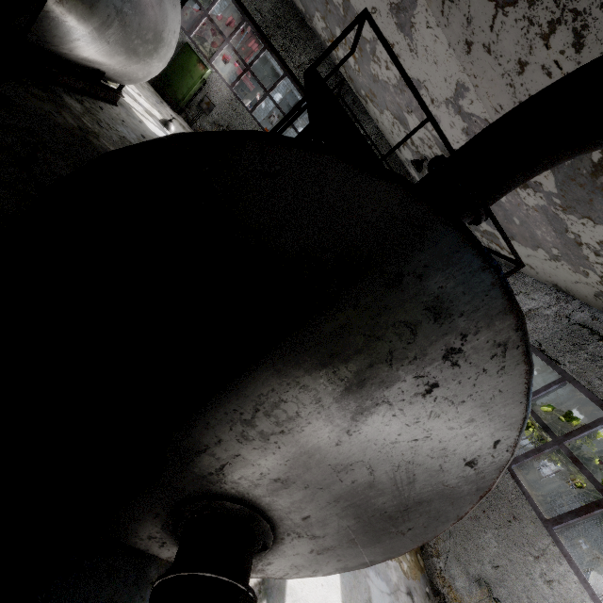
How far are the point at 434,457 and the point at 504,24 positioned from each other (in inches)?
252

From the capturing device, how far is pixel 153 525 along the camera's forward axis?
2.53 meters

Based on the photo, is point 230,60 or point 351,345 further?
point 230,60

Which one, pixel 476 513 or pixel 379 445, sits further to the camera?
pixel 476 513

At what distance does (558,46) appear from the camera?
13.8ft

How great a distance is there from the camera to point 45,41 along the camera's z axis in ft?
19.4

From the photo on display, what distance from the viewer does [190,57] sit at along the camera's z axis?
43.8 ft

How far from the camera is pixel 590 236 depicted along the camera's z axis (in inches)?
252

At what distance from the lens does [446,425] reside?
198 centimetres

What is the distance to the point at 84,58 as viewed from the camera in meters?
6.82

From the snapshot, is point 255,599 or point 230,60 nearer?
point 255,599

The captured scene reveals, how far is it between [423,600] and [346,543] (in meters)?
5.37

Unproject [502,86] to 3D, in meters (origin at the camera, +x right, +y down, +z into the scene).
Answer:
(3.76, -4.02, 5.64)

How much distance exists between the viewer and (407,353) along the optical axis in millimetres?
1777

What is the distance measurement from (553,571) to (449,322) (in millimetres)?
6869

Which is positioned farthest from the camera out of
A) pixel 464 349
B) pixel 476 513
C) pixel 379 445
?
pixel 476 513

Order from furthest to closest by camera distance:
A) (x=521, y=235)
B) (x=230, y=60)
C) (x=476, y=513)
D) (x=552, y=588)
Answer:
(x=230, y=60), (x=521, y=235), (x=476, y=513), (x=552, y=588)

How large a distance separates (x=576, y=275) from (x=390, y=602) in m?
8.66

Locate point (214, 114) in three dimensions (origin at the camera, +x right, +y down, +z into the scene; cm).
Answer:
(-422, -905, 1459)

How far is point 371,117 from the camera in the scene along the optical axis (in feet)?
47.2

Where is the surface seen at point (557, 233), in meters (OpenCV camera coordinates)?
(6.27, -1.68, 7.39)

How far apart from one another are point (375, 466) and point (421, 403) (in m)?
0.63

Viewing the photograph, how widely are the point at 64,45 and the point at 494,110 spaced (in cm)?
898
